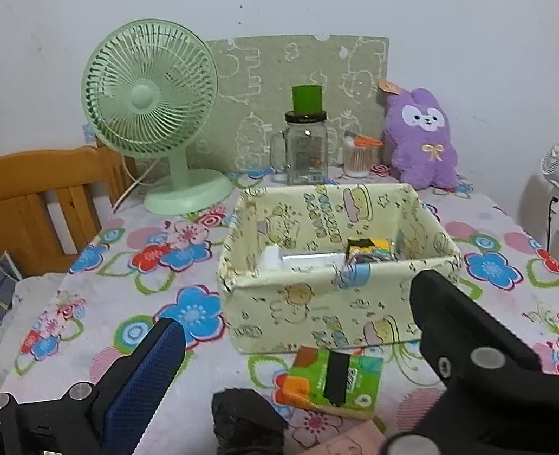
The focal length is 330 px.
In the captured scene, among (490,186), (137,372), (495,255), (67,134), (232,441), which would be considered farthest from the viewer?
(490,186)

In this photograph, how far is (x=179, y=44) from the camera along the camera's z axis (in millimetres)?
400

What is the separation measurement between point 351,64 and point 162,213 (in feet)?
1.536

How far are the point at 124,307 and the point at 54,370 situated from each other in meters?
0.119

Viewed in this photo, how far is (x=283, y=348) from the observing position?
0.283m

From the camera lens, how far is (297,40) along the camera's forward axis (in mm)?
591

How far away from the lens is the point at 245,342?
28.1 cm

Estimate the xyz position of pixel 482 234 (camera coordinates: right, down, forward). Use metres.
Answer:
(0.303, 0.010, 0.434)

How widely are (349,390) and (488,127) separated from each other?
734 mm

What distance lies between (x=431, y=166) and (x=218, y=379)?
1.667ft

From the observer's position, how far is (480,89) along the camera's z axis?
0.626 meters

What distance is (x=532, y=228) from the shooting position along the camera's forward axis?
0.812 meters

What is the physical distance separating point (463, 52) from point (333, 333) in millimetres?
677

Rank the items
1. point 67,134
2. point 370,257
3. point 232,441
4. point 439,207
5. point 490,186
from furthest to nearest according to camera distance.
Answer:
point 490,186, point 67,134, point 439,207, point 370,257, point 232,441

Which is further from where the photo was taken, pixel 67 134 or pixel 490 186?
pixel 490 186

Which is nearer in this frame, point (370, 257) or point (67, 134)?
point (370, 257)

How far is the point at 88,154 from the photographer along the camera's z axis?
2.123 ft

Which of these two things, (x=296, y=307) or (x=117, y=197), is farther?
(x=117, y=197)

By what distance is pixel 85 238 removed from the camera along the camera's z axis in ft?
2.490

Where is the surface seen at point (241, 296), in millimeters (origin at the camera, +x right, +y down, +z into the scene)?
(-29, 52, 246)

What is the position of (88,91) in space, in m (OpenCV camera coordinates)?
(-0.298, -0.202, 0.417)

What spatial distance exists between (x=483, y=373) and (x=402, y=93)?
67.4cm

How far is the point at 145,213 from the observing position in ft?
1.874
